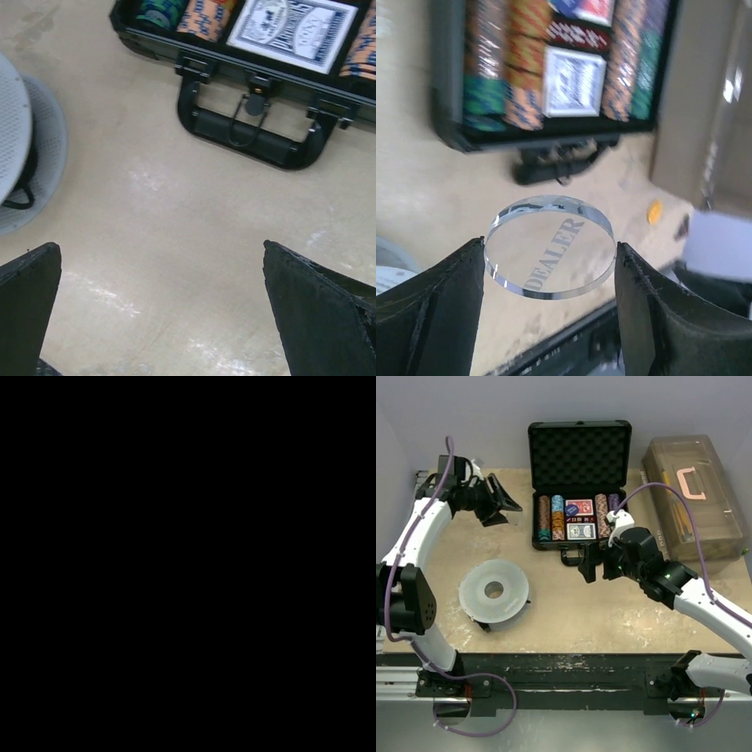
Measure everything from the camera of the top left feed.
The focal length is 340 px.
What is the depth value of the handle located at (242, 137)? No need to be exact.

approx. 306 mm

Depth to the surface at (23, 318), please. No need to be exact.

approx. 103 mm

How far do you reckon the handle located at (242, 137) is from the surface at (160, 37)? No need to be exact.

approx. 117 mm

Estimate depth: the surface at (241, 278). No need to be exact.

approx. 310 mm

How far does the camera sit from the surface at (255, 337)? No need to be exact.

approx. 300 mm

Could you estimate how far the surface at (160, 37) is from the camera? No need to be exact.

approx. 307 mm

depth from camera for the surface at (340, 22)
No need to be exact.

approx. 301 mm

